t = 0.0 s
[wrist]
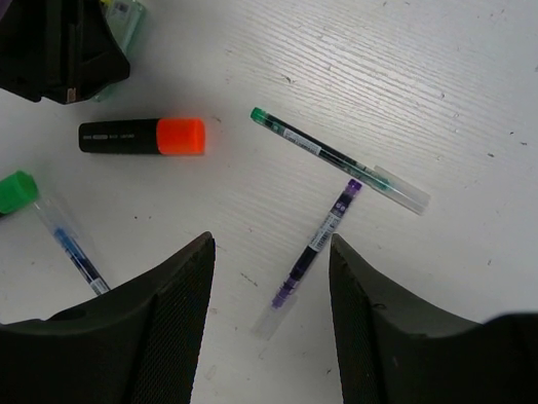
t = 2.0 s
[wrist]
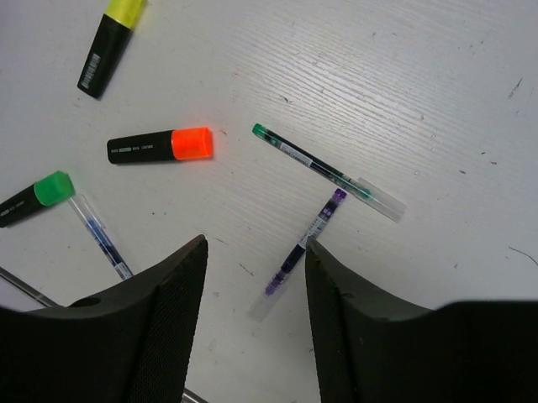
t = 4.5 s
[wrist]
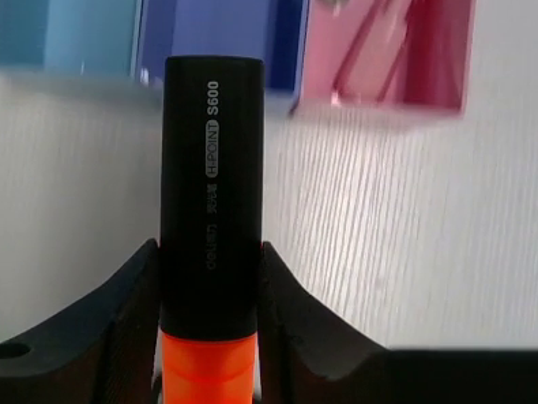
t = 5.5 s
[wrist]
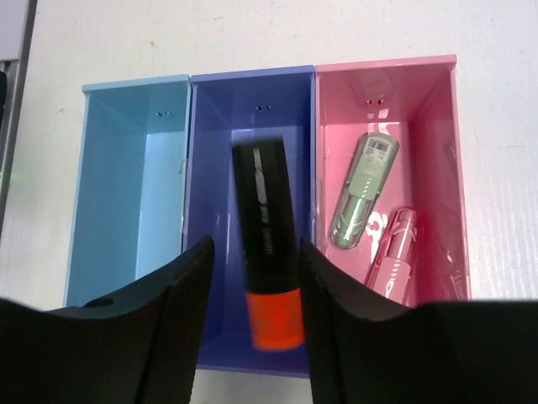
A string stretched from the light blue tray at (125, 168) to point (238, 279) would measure 12.1 cm.
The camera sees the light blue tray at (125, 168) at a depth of 25.2 cm.
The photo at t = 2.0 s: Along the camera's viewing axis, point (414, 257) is 26.7 cm out.
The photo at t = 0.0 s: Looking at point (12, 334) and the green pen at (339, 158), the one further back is the green pen at (339, 158).
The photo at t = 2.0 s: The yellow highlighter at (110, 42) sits 29.8 cm from the camera.
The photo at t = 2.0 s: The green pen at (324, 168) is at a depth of 27.1 cm.
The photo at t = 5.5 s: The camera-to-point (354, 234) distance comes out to 23.0 cm.
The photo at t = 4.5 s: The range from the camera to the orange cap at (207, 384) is 13.9 cm.
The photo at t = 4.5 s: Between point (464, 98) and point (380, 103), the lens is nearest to point (464, 98).
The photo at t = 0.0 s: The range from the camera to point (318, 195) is 29.7 cm.
